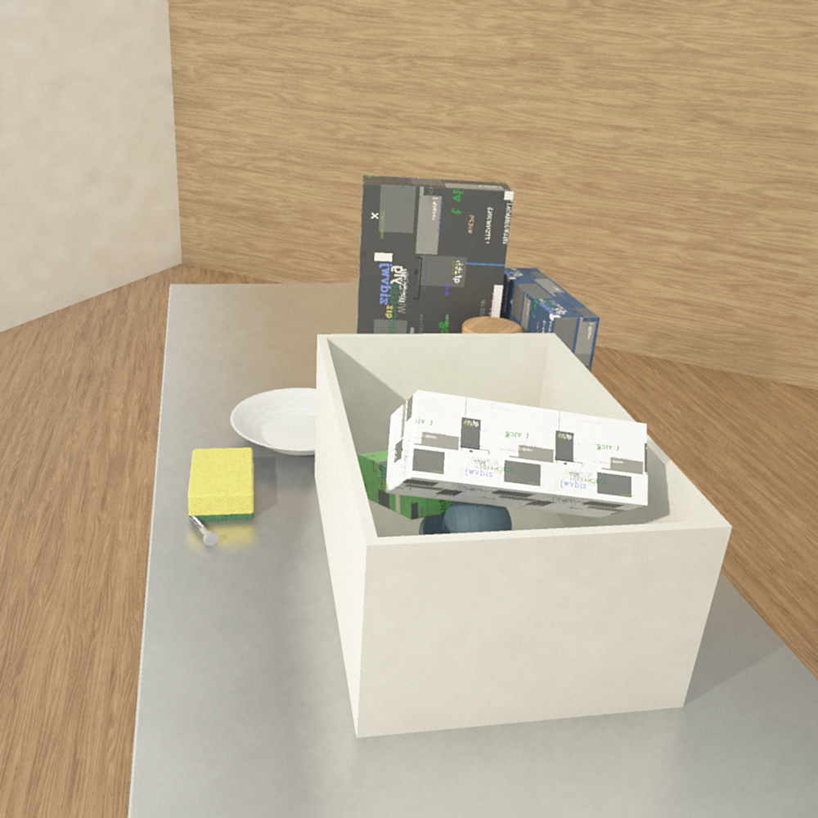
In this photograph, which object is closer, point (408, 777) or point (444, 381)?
point (408, 777)

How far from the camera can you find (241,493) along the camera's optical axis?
2.808 feet

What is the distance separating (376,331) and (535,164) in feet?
8.251

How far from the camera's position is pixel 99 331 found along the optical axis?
11.086ft

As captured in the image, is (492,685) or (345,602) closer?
(492,685)

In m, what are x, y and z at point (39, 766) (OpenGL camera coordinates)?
(-0.656, -0.635, -1.505)

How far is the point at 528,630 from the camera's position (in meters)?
0.606

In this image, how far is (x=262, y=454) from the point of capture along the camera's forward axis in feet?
3.258

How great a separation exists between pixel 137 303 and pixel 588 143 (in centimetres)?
201.4

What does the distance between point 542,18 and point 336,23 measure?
871mm

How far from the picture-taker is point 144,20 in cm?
365.8

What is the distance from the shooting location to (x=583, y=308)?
3.406 ft

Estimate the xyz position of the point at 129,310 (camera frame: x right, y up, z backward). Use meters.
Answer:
(-1.192, 0.421, -3.619)

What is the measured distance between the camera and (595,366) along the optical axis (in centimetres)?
338.7

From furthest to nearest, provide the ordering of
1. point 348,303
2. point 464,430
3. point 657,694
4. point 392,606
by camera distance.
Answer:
1. point 348,303
2. point 657,694
3. point 464,430
4. point 392,606

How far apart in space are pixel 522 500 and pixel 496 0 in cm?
306.0

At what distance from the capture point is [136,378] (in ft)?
9.857

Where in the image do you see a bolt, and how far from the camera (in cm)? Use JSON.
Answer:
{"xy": [208, 535], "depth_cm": 81.7}
